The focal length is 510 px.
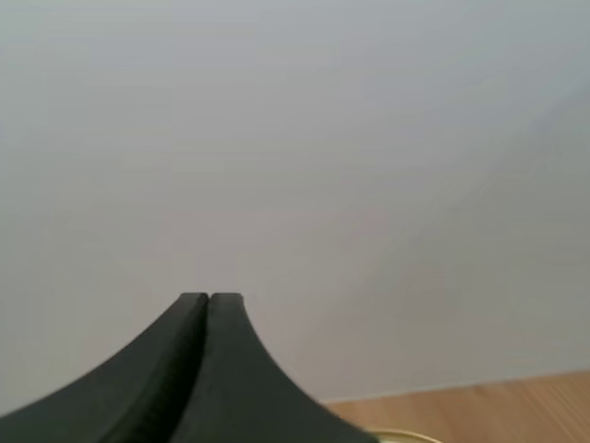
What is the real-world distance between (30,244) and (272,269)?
0.24 metres

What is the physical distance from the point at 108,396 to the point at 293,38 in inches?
16.25

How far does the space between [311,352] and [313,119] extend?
25.1cm

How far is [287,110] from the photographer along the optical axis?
1.519 feet

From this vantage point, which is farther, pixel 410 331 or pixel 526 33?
pixel 410 331

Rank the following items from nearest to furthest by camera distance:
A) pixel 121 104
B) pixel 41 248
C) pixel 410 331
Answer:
pixel 121 104 < pixel 41 248 < pixel 410 331

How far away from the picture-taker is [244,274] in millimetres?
519

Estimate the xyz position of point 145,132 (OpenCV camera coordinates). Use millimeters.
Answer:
(-138, -82, 456)

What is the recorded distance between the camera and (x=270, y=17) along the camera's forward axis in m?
0.43

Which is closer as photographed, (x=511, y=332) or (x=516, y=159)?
(x=516, y=159)

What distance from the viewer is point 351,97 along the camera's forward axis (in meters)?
0.46

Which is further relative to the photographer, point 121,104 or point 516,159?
point 516,159

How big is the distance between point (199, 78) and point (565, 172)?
0.36 meters

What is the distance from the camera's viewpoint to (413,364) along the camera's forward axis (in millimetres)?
568

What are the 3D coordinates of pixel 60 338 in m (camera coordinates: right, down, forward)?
(-0.249, 0.124, 0.532)

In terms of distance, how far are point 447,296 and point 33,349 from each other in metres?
0.44

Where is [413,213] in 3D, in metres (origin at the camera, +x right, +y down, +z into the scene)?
(0.116, -0.009, 0.508)

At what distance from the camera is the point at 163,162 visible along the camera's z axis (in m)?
0.47

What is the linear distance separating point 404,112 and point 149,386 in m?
0.43

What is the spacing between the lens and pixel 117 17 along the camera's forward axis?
16.38 inches

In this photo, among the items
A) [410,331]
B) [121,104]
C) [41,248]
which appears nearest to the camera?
[121,104]

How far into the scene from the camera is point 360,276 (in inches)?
20.81

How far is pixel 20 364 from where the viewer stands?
540 mm
